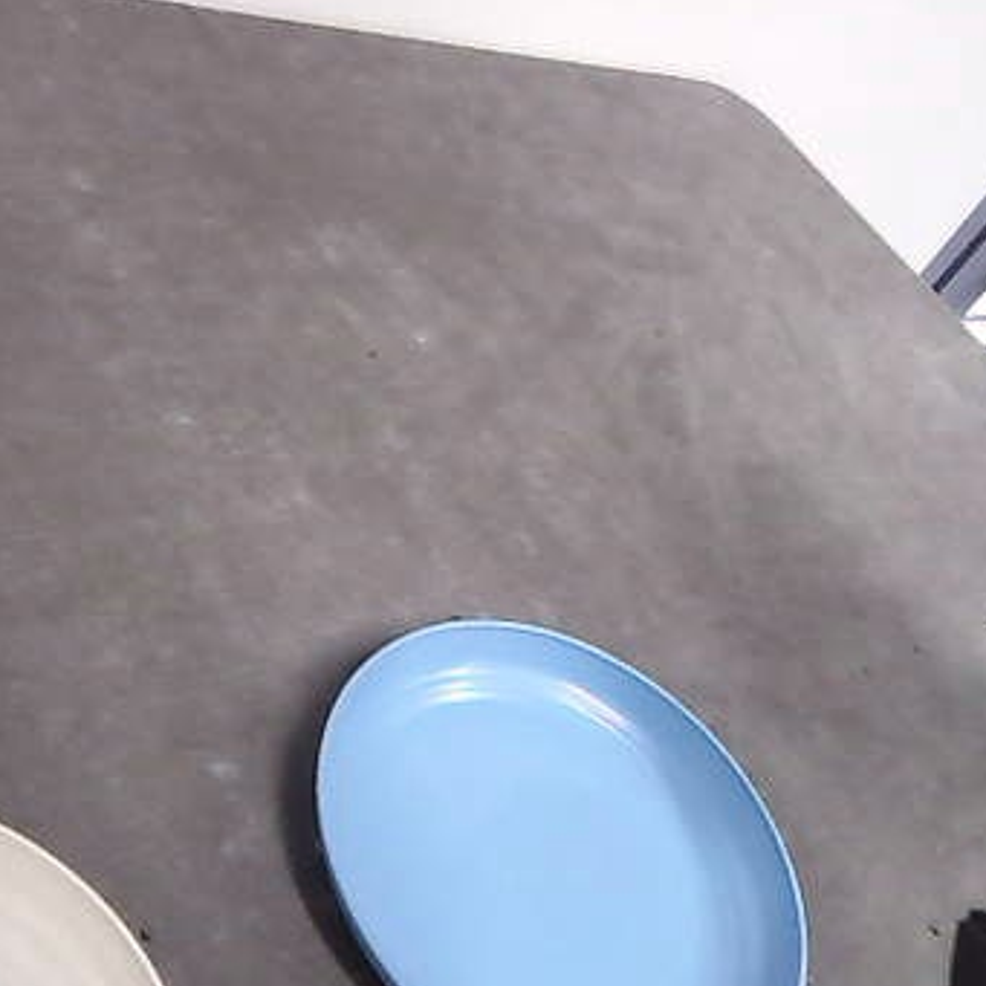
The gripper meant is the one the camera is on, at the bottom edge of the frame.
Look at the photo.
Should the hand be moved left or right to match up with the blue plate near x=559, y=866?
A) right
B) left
A
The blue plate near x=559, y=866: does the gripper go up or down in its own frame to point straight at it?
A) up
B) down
B
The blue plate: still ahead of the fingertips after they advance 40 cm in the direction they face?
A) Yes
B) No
B
